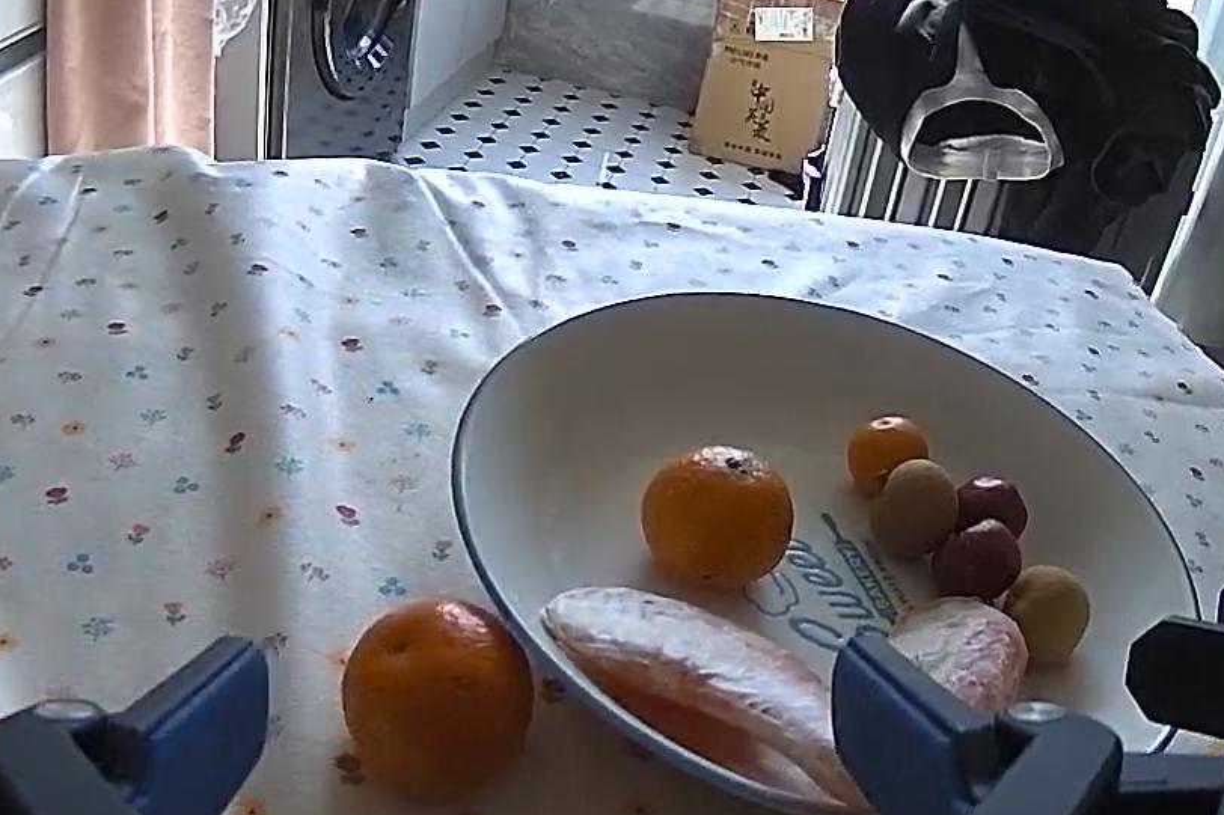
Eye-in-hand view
in this photo, which way does the brown round fruit near (982, 556) have to slide to end up at the white plate near (563, 440): right or left?

Left

Up or down in the image: which way must the small orange fruit near (436, 686) move to reach the brown round fruit near (982, 556)?

Up

Which way in the image, up or down, should the robot move the small orange fruit near (436, 686) to put it at the white plate near (563, 440)?

Up

Do you think the small orange fruit near (436, 686) is narrow enough for the gripper fingers if they open to 20 millimetres? True or false?

False

When the small orange fruit near (436, 686) is moved to the brown round fruit near (982, 556), does it go right or left in the photo?

Right

